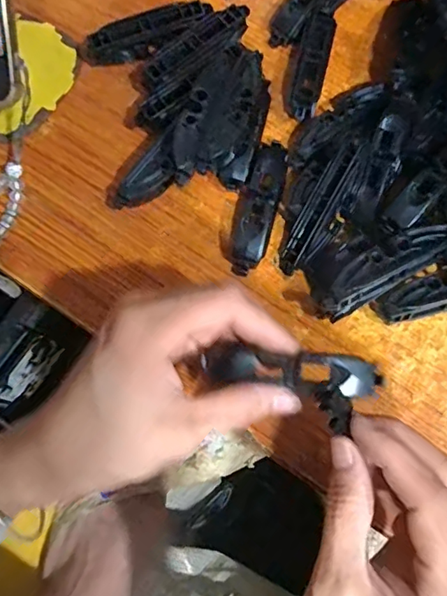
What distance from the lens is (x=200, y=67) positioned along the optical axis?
0.32m

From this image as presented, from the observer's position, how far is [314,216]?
281 millimetres

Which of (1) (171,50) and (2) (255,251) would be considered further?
(1) (171,50)

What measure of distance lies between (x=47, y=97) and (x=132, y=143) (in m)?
0.06

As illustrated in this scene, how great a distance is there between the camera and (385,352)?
0.902ft

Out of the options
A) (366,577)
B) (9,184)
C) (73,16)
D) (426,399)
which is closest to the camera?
(366,577)

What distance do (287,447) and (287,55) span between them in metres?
0.25

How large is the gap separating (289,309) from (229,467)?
286 millimetres

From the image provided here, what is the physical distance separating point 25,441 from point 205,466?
0.31m

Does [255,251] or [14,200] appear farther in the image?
[14,200]

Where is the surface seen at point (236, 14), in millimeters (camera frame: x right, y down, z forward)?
(9, -181, 331)

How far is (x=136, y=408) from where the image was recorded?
201 mm

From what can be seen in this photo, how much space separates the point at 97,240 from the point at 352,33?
21.7cm

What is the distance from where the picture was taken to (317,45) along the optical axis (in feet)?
1.05

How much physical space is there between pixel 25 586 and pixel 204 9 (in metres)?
0.48

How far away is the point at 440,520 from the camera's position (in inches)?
6.83

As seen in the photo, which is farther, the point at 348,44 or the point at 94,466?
the point at 348,44

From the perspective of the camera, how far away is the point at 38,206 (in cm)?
32.2

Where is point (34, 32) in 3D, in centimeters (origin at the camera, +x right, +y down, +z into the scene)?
(-12.0, -17.1, 34.9)

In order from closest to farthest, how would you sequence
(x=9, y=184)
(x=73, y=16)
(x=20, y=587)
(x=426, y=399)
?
(x=426, y=399) < (x=9, y=184) < (x=73, y=16) < (x=20, y=587)

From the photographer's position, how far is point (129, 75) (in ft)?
1.14

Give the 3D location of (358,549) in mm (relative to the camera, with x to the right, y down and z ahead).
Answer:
(51, 95, 187)

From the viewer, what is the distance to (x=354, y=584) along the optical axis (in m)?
0.18
